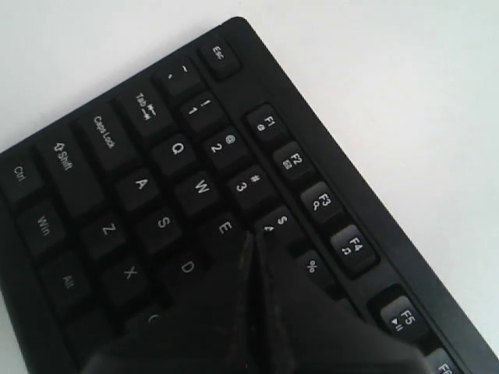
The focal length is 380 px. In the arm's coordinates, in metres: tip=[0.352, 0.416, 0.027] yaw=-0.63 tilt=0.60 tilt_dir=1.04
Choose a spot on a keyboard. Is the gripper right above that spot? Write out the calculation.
Keyboard: pixel (127, 196)
Spot straight below the gripper: (255, 277)
Gap right in the picture ≈ -0.050 m
Gap up in the picture ≈ 0.030 m
Picture right, in the arm's axes = (cos(yaw), sin(yaw)) = (cos(-0.63), sin(-0.63)) = (0.808, -0.589)
Picture up, in the arm's axes = (-sin(yaw), cos(yaw)) = (0.589, 0.808)
Move = gap right × picture right + gap up × picture up = -0.050 × (0.808, -0.589) + 0.030 × (0.589, 0.808) = (-0.023, 0.054) m
Goal = tip + move = (0.352, 0.416) + (-0.023, 0.054) = (0.329, 0.470) m
Length of the move = √((-0.023)² + 0.054²) = 0.059 m
Lined up (within 0.02 m)? 0.059 ≥ 0.02, so no
